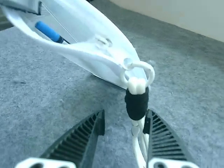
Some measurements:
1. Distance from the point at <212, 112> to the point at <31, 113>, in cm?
approx 29.5 cm
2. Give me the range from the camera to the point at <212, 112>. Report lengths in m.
The point at <212, 112> sits about 0.251 m away.
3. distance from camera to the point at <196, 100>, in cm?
Maybe 26.9 cm.
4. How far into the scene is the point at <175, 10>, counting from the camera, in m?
About 0.449 m from the camera.
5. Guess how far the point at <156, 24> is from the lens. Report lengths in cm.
Roughly 47.6 cm from the viewpoint.
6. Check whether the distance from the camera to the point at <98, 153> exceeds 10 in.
no
